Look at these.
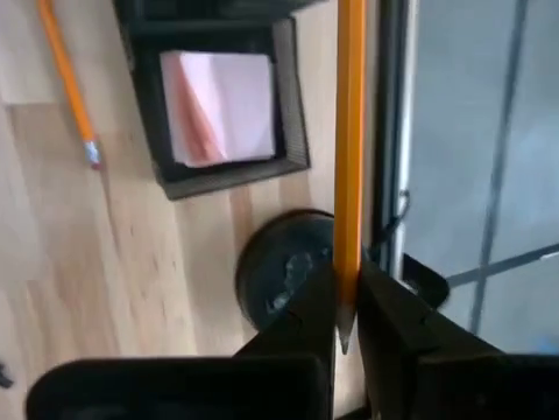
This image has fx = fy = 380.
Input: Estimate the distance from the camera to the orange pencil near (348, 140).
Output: ~0.093 metres
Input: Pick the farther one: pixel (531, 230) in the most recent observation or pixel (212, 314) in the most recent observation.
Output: Pixel (531, 230) in the most recent observation
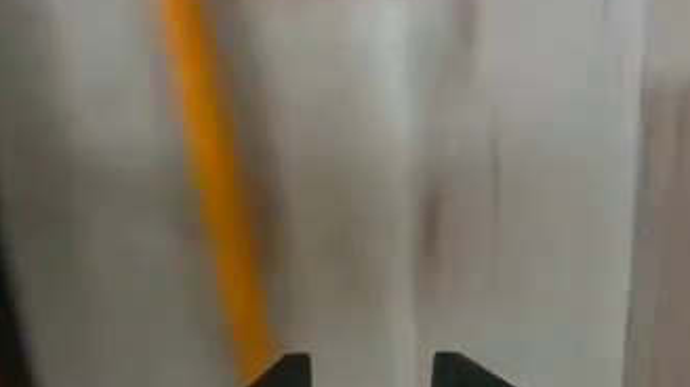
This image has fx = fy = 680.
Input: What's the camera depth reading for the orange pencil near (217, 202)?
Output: ~0.129 metres
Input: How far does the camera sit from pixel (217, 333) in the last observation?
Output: ~0.133 metres
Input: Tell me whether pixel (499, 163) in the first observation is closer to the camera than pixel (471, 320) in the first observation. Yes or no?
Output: Yes
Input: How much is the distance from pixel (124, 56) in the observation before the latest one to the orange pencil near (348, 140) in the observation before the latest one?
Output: ~0.216 metres
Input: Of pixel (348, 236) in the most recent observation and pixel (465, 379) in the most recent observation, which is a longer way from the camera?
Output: Pixel (348, 236) in the most recent observation
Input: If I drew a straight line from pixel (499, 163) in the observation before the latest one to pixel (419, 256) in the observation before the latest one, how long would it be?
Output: ~0.613 metres
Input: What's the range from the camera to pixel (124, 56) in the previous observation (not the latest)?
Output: ~0.254 metres
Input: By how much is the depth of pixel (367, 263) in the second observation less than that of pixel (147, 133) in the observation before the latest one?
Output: 0.139 metres
